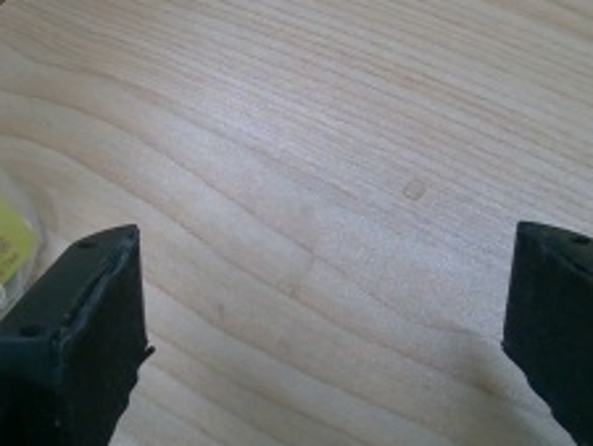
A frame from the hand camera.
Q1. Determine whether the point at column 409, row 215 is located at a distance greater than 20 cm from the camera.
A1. no

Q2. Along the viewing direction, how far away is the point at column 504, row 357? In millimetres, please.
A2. 115

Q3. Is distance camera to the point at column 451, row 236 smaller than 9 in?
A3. yes

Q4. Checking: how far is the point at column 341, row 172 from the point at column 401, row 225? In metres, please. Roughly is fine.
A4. 0.02

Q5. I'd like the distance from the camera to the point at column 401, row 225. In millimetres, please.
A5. 131

